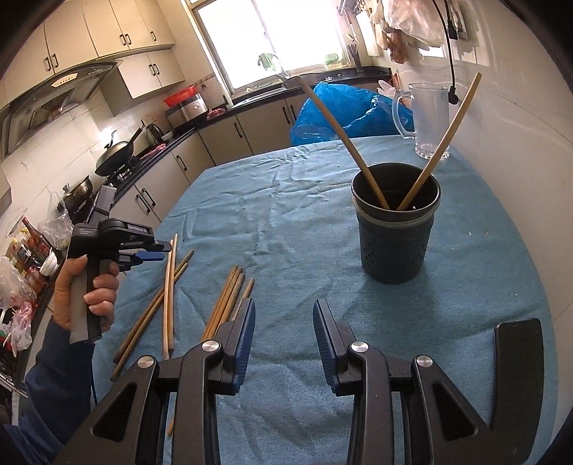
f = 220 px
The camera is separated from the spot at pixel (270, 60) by 124 centimeters.
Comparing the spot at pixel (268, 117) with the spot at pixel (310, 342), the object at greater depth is the spot at pixel (268, 117).
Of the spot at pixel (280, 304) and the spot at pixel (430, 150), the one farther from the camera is the spot at pixel (430, 150).
